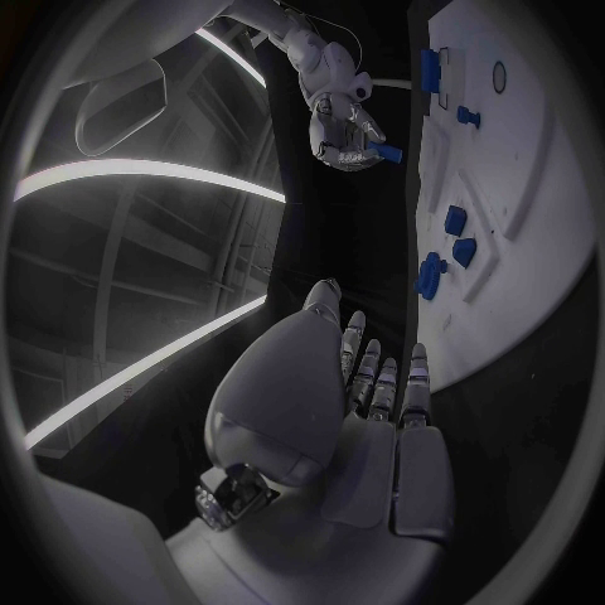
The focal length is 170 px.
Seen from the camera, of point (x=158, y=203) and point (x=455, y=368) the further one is point (x=158, y=203).
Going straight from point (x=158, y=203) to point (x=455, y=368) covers 2.39 m.
